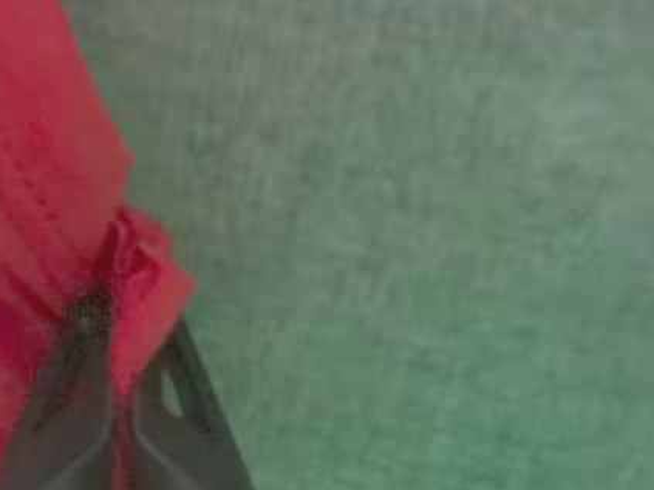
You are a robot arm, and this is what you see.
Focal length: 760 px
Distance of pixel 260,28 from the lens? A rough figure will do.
roughly 91 millimetres
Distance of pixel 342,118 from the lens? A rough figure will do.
roughly 96 millimetres
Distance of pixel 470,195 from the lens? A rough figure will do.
roughly 100 millimetres
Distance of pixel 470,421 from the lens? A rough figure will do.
roughly 111 millimetres
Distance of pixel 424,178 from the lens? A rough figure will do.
roughly 99 millimetres
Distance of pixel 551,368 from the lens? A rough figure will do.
roughly 108 millimetres
